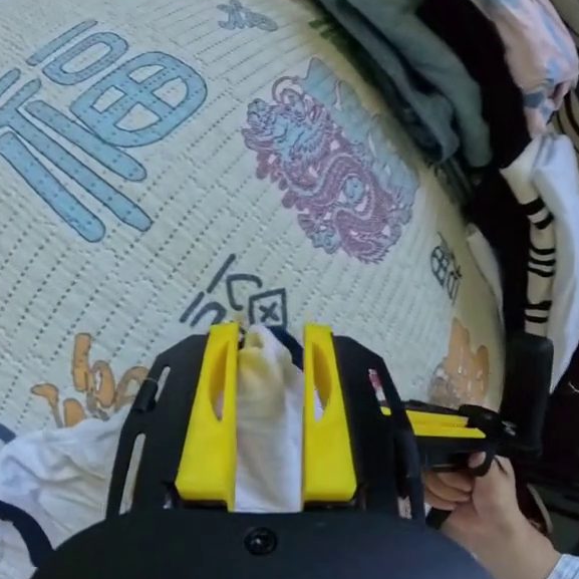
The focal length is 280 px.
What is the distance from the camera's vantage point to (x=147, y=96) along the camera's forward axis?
5.90 inches

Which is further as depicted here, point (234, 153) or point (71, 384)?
point (234, 153)

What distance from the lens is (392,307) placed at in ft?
0.770

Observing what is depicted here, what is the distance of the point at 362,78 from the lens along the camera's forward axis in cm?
25.8

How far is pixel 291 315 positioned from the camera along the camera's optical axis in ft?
0.609

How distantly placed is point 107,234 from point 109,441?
116 millimetres

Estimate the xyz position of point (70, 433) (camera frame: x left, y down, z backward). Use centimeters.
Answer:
(12.0, 7.7, -11.2)

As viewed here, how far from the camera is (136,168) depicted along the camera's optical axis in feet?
0.476

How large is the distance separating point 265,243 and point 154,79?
0.471 ft

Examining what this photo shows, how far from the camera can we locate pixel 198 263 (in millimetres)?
159

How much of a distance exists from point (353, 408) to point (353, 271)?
14.9 centimetres

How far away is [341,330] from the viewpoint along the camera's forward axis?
20.5cm

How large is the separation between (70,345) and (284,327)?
0.129m

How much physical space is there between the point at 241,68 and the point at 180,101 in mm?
66

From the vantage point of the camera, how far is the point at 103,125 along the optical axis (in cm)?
13.6

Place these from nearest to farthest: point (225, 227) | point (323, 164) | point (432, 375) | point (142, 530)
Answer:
1. point (142, 530)
2. point (225, 227)
3. point (323, 164)
4. point (432, 375)

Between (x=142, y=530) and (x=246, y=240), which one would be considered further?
(x=246, y=240)

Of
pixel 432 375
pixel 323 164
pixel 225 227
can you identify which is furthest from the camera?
pixel 432 375

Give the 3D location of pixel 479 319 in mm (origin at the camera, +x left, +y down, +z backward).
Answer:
(-248, 33, -320)

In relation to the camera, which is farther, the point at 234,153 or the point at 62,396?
the point at 234,153

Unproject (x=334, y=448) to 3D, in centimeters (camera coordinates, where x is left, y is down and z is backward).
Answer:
(-1.3, 4.1, -6.7)

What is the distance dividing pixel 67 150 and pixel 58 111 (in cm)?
3.3

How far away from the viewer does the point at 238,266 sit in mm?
171
